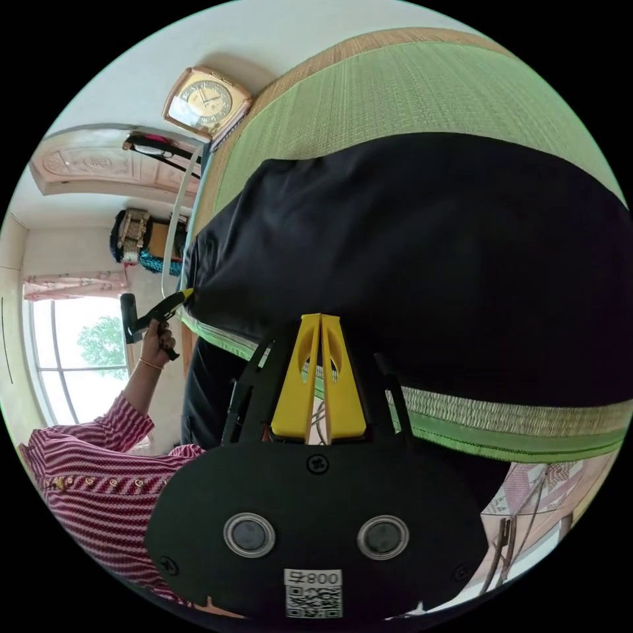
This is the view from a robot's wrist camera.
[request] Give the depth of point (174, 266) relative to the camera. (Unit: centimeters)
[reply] 183.6cm.
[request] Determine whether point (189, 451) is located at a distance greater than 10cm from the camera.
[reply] Yes.
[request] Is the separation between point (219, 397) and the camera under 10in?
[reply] No.
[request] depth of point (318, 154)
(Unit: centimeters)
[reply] 22.2cm.
